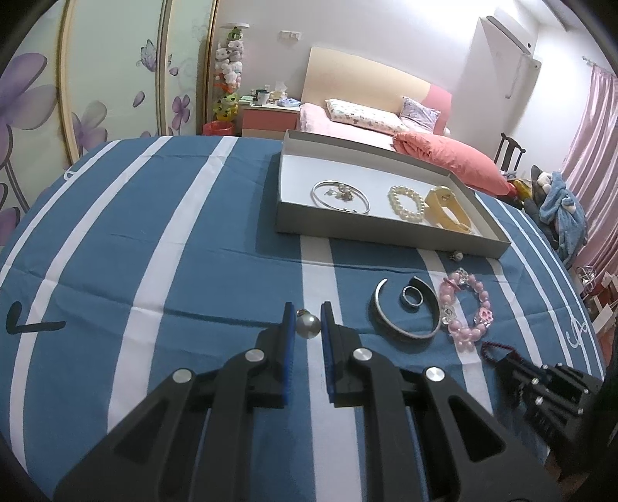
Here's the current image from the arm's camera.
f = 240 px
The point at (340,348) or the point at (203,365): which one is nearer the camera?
the point at (340,348)
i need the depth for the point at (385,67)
157.9 cm
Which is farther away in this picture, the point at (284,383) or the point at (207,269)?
the point at (207,269)
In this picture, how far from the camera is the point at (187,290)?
16.0 cm
